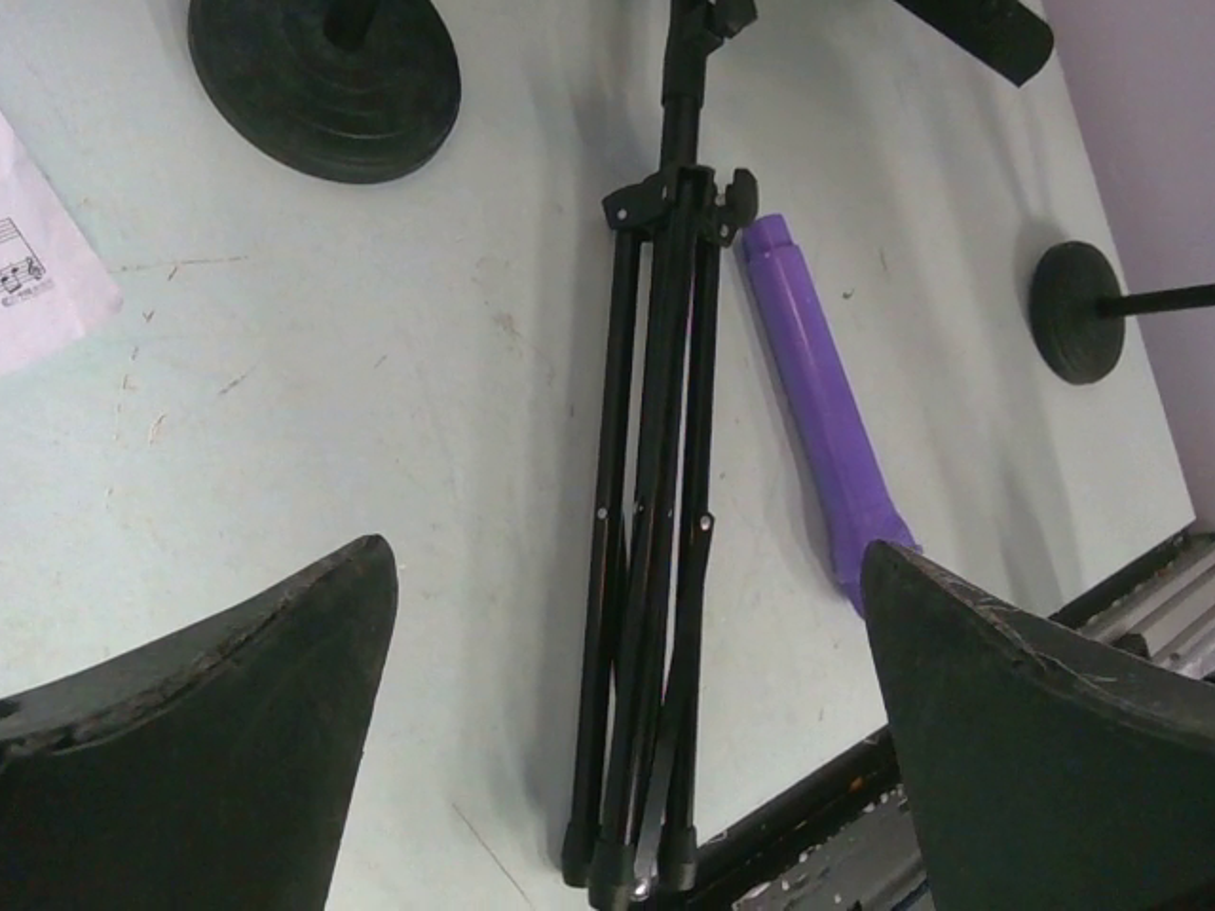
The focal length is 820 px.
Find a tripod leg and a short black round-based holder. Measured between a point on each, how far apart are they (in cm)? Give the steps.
Tripod leg: pixel (606, 570), depth: about 36.2 cm
Short black round-based holder: pixel (327, 74), depth: about 33.3 cm
Offset in the image plane: about 23.7 cm
Depth offset = 36.2 - 33.3 = 2.9 cm
Straight-line distance = sqrt(offset in the image plane^2 + depth offset^2) = sqrt(23.7^2 + 2.9^2) = 23.9 cm
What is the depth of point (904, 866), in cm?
45.5
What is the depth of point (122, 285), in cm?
29.8
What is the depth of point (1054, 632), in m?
0.10
